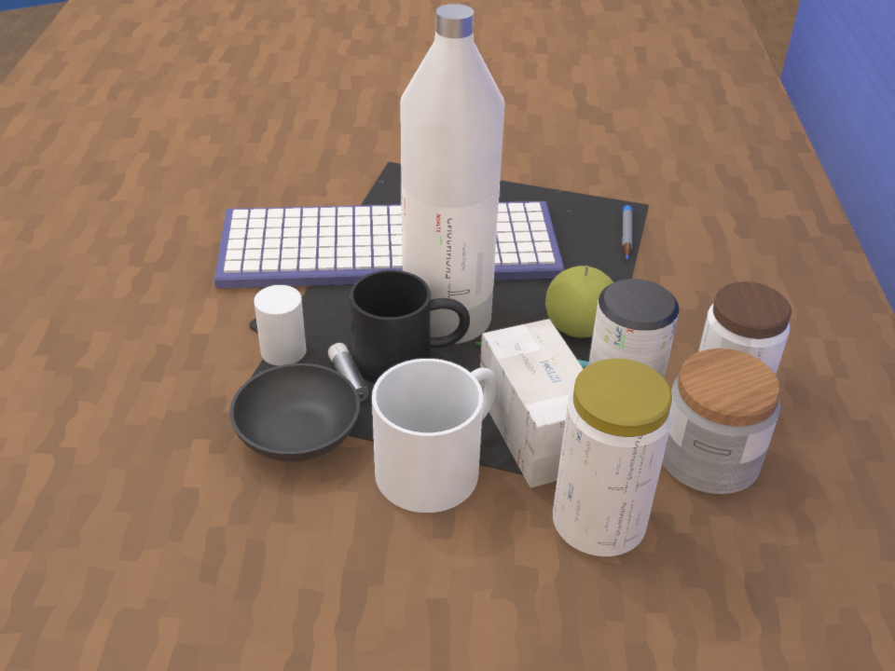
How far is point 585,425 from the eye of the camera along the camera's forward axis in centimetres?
70.1

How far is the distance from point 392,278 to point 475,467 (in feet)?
0.686

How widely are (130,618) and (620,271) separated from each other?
0.594 m

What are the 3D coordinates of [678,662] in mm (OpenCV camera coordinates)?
(163, 231, 708)

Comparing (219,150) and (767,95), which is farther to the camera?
(767,95)

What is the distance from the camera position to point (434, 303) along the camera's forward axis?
2.950ft

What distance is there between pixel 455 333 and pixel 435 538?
214mm

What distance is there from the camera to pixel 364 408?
89.2cm

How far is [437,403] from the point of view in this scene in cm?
83.9

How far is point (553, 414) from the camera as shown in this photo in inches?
31.08

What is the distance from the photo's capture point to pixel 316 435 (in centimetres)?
86.0

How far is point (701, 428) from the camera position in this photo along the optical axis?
2.566ft

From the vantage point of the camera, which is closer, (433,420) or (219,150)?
(433,420)

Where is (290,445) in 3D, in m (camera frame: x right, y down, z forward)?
(-0.133, 0.094, 0.851)

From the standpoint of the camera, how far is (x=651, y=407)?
69.2 centimetres

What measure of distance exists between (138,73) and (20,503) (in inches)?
30.32

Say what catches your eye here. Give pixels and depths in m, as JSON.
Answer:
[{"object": "bottle", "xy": [452, 173], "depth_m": 0.839}, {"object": "mug", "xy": [396, 334], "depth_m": 0.876}]
